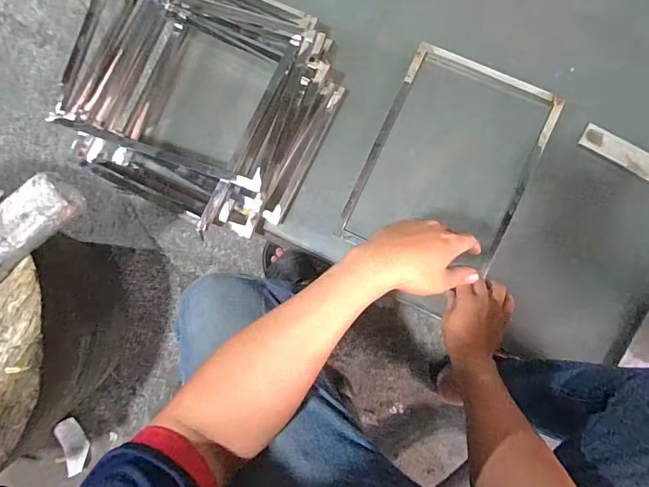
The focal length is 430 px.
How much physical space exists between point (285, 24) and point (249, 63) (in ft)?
0.379

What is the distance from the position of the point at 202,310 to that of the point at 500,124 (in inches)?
22.08

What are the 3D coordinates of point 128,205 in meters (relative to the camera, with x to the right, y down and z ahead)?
(-0.454, -0.088, 0.983)

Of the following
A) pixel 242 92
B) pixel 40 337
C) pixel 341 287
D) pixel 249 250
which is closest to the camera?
pixel 341 287

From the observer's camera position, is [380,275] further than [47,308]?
No

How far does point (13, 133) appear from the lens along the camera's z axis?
1011 mm

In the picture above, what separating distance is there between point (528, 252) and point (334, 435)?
0.454 metres

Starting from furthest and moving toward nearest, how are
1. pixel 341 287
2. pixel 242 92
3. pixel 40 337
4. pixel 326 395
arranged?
1. pixel 242 92
2. pixel 40 337
3. pixel 326 395
4. pixel 341 287

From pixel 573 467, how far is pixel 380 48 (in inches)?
26.12

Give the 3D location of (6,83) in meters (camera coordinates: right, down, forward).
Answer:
(-0.751, -0.377, 1.005)

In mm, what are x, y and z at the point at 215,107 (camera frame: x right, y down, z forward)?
(-196, -244, 764)

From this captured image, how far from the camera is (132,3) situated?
68.3 centimetres

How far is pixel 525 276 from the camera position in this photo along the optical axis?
69.2 centimetres

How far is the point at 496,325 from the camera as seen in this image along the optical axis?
23.40 inches

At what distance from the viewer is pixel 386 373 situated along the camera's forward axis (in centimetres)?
92.1

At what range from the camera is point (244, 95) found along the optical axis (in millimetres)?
759

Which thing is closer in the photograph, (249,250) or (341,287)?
(341,287)

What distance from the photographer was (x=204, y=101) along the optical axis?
2.507 feet

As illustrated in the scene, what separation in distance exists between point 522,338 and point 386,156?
1.205 feet

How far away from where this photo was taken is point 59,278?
25.64 inches

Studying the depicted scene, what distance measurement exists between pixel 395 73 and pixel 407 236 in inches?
16.44

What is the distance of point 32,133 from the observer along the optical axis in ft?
3.293

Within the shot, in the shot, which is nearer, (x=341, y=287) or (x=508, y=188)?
(x=341, y=287)
